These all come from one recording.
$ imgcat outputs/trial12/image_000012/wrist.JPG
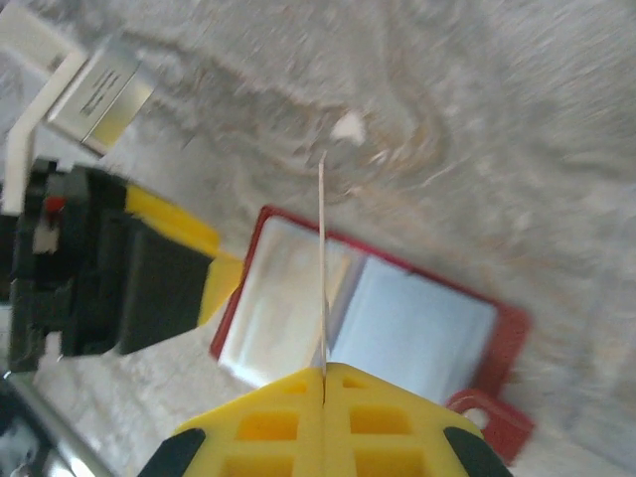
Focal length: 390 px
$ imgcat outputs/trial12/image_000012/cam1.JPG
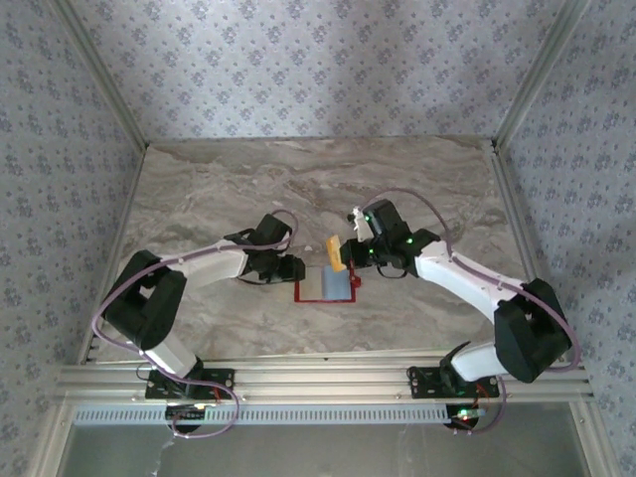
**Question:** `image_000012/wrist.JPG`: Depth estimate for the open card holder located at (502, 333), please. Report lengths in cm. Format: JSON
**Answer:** {"estimate_cm": 17.5}

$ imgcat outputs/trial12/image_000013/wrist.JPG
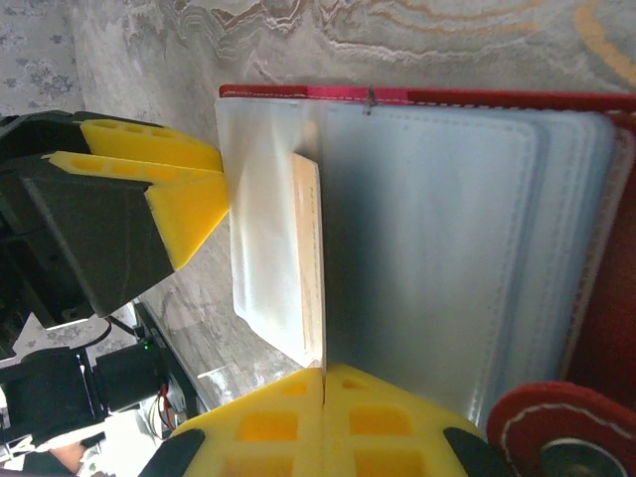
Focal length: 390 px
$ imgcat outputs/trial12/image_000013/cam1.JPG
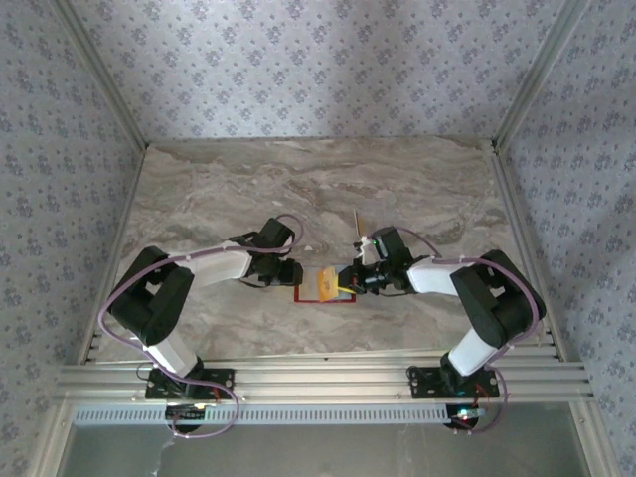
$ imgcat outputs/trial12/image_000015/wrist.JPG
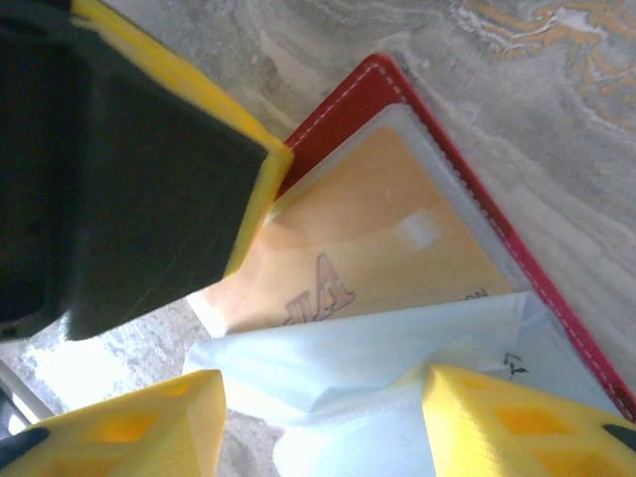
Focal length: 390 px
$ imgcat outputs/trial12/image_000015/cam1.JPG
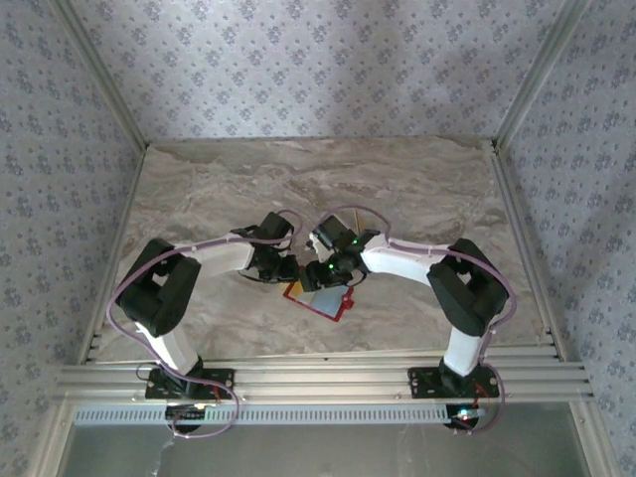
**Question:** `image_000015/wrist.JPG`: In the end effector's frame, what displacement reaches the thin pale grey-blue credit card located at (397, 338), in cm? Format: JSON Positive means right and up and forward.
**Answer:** {"right_cm": 2.1, "up_cm": 0.0, "forward_cm": 1.7}

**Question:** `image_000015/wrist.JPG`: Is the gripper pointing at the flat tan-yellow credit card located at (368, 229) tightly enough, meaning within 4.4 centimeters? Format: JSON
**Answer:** {"estimate": true}

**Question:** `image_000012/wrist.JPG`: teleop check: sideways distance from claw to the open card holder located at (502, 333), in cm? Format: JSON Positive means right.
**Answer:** {"right_cm": 8.2}

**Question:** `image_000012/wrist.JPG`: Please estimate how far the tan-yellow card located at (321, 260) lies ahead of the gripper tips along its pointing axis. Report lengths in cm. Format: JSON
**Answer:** {"estimate_cm": 10.9}

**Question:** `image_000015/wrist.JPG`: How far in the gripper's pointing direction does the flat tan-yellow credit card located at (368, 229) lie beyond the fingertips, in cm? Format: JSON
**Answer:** {"estimate_cm": 3.2}

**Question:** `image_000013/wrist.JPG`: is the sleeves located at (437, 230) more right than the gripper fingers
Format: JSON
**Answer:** {"estimate": true}

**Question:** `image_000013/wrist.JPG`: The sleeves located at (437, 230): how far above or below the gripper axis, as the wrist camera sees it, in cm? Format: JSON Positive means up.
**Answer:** {"up_cm": 3.9}

